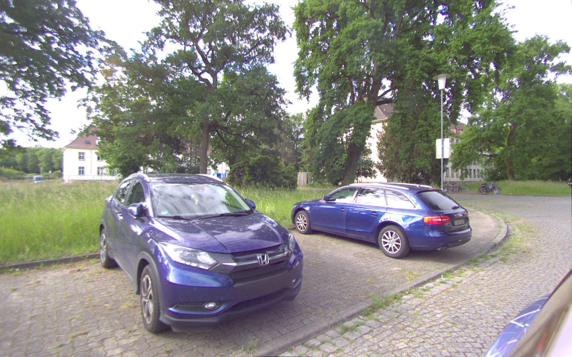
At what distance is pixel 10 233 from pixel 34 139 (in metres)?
23.5

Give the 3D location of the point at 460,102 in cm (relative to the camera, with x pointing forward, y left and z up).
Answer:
(2755, -1660, 649)

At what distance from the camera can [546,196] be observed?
22592 millimetres

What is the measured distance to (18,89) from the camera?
23220mm

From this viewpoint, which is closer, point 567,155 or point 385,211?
point 385,211

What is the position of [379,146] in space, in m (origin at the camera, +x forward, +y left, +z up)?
(44.41, -14.56, 4.19)

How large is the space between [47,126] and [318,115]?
23086 millimetres

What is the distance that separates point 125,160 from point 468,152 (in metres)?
51.7

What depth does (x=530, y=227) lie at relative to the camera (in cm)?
942

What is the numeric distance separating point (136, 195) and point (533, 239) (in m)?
9.42

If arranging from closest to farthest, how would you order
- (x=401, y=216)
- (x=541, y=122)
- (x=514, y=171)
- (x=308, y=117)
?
(x=401, y=216), (x=308, y=117), (x=541, y=122), (x=514, y=171)

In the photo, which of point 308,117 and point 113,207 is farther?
point 308,117

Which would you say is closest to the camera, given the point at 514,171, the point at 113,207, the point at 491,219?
the point at 113,207

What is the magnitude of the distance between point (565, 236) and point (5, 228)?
13.0 m

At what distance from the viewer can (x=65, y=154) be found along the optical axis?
262 feet

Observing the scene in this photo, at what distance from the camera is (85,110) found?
43041 mm

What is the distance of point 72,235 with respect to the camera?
6.07 m

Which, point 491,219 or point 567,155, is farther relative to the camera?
point 567,155

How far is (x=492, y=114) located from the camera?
45449 mm

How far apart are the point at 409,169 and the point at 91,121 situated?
4518 centimetres

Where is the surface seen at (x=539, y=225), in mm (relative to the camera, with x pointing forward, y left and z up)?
(9845, -8579, -1602)

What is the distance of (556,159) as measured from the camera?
53814 mm

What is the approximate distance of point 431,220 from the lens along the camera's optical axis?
217 inches
